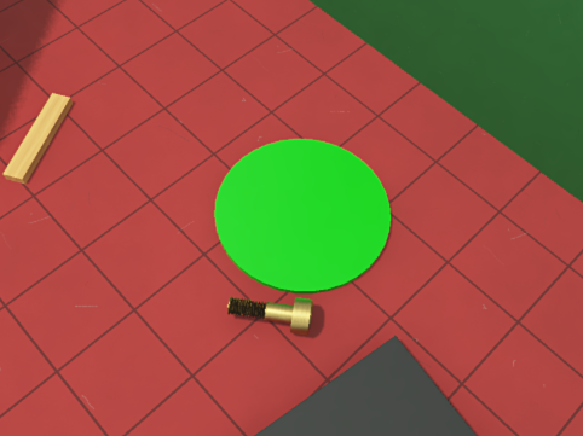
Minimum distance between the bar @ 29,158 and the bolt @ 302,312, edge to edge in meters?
0.15

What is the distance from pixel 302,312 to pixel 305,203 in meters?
0.08

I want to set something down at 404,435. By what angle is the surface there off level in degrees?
0

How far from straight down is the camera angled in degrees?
30

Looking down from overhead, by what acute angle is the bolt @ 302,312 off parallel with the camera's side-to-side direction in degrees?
8

